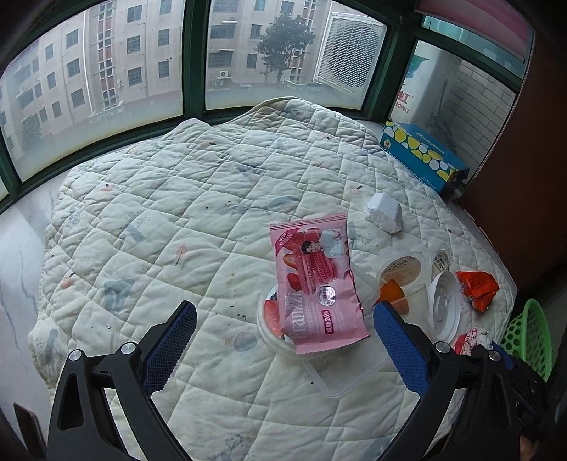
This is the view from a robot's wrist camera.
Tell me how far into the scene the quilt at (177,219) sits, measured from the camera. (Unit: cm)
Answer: Looks like 26.9 centimeters.
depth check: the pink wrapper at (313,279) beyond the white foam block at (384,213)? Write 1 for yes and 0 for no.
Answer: 0
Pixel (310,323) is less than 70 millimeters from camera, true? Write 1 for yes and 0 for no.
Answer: 0
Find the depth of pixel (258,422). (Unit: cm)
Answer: Roughly 14.6 centimeters from the viewpoint.
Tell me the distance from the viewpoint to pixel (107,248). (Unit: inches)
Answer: I'd say 8.7 inches.
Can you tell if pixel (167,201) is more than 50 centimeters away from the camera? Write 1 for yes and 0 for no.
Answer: 0
